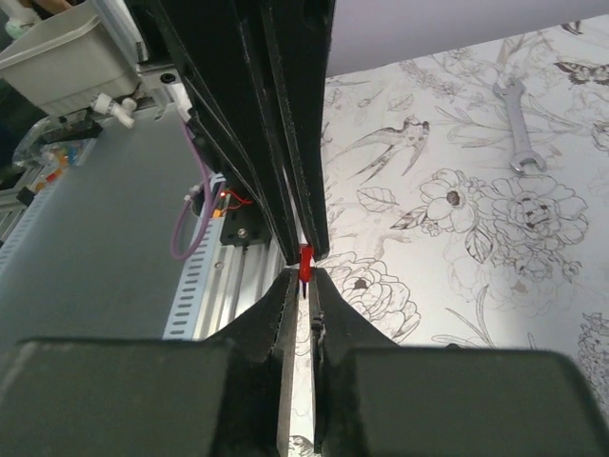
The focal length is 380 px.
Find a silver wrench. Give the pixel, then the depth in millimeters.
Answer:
(519, 125), 477 millimeters

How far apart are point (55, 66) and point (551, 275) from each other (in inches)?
35.18

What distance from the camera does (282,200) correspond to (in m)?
0.125

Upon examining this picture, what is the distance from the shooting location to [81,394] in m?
0.031

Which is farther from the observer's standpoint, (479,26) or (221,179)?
(479,26)

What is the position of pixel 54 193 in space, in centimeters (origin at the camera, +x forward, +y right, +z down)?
(70.2, -48.0, -7.0)

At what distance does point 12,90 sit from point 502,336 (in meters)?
1.123

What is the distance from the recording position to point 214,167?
492 mm

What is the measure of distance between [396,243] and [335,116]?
0.895 feet

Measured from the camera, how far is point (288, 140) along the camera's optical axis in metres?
0.117

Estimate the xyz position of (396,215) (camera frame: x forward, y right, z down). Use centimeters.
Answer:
(45.0, 10.7, -1.8)

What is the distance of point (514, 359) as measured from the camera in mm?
33

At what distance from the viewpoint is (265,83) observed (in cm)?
10.9

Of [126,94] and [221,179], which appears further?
[126,94]

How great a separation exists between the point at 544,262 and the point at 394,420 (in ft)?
1.307

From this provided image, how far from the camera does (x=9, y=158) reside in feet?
2.747

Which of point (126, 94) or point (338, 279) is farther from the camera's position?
point (126, 94)

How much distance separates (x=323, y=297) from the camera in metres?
0.106
